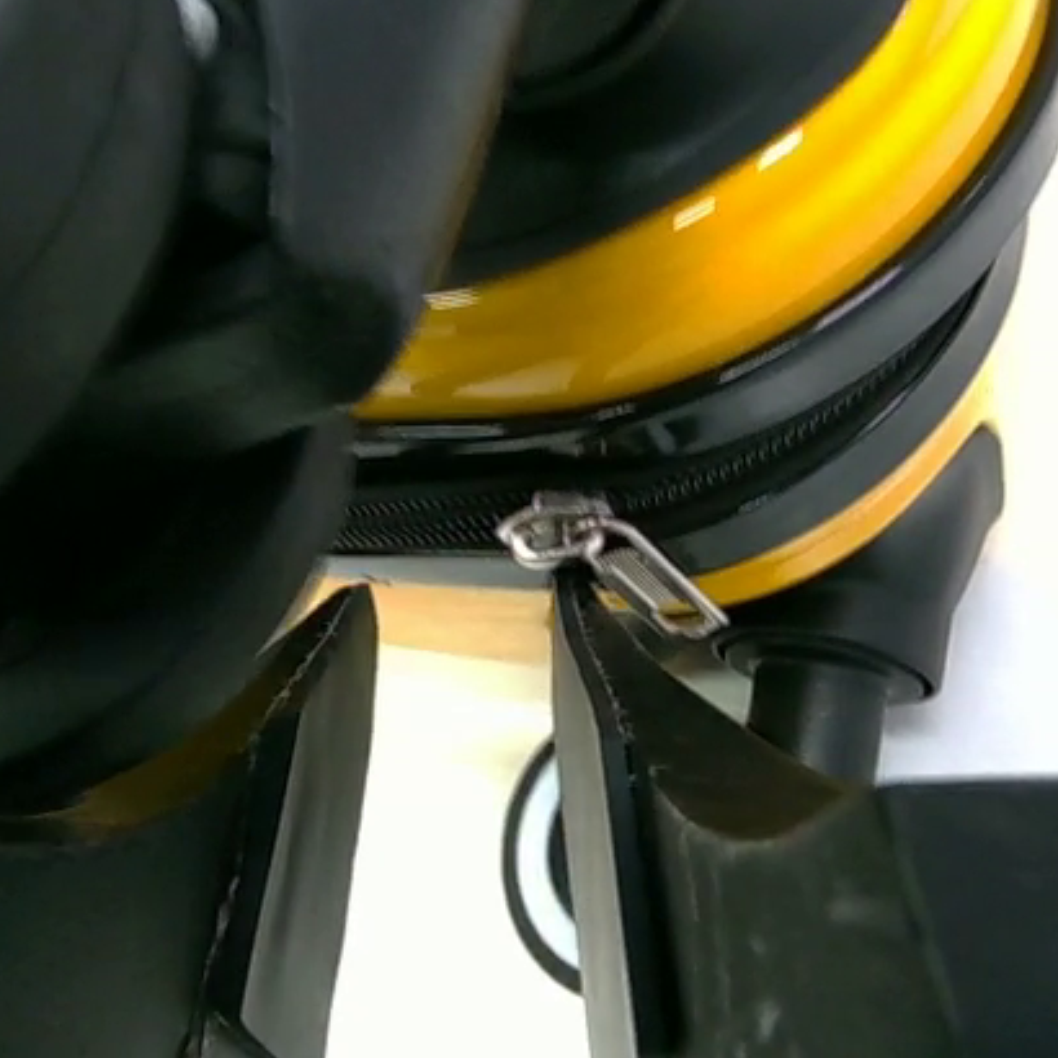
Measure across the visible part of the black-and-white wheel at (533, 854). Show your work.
True size ≈ 4.6 cm
Edges: (523, 768), (548, 973)
Size in pixels = sqrt((548 - 523)^2 + (973 - 768)^2) = 207 px
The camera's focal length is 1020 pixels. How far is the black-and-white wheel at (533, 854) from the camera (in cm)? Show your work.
Depth = focal length * true size / size in pixels = 1020 * 4.6 / 207 = 22.7 cm
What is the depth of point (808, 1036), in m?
0.034
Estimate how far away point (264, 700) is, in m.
0.098
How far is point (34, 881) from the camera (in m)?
0.044
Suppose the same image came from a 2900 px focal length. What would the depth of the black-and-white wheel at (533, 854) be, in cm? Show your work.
Depth = focal length * true size / size in pixels = 2900 * 4.6 / 207 = 64.4 cm
